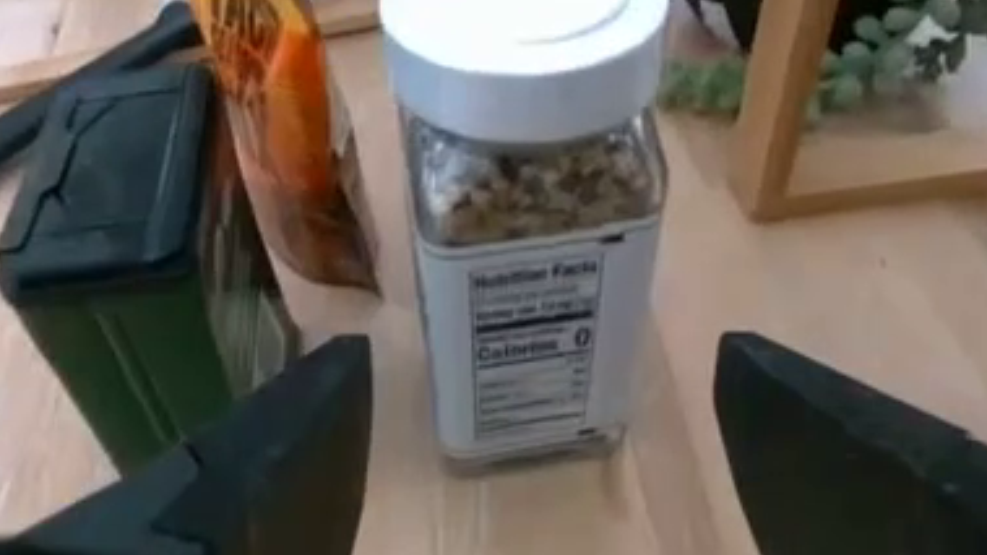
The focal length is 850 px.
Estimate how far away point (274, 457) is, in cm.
7.2
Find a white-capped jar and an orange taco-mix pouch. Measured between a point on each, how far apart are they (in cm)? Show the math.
White-capped jar: pixel (519, 9), depth ≈ 12.6 cm
Orange taco-mix pouch: pixel (253, 11), depth ≈ 18.5 cm
Offset across the image ≈ 5.7 cm
Depth offset = 18.5 - 12.6 = 5.9 cm
Total distance = √(offset across the image² + depth offset²) = √(5.7² + 5.9²) = 8.2 cm
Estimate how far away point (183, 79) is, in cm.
16.3
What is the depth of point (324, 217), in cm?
20.8
